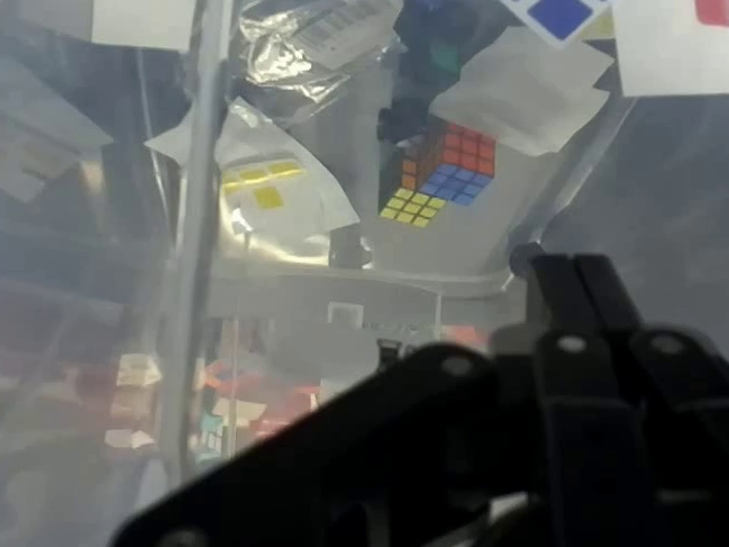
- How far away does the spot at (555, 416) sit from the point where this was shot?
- 10.0 cm
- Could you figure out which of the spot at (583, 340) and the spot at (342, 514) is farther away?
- the spot at (583, 340)
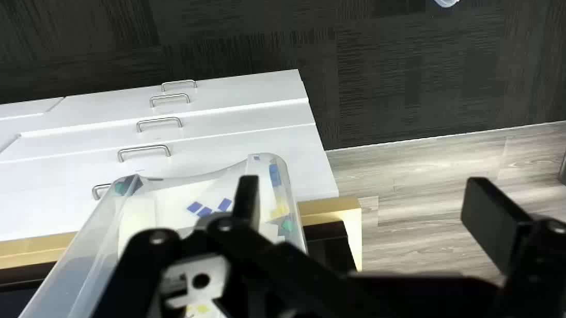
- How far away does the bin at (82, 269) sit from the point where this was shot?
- 35.1 cm
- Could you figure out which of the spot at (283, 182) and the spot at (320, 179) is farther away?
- the spot at (320, 179)
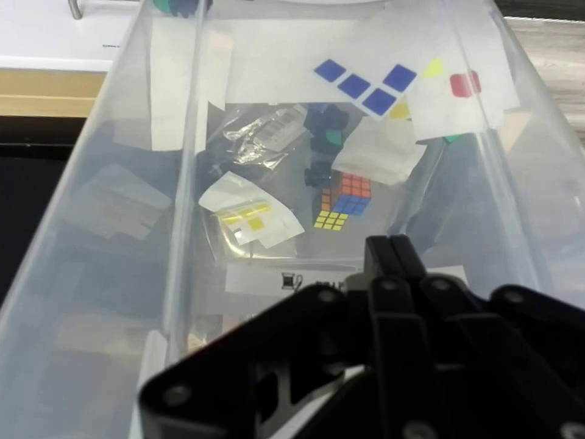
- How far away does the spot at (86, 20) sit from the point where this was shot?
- 47.7 cm
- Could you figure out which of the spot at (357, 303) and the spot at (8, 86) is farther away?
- the spot at (8, 86)
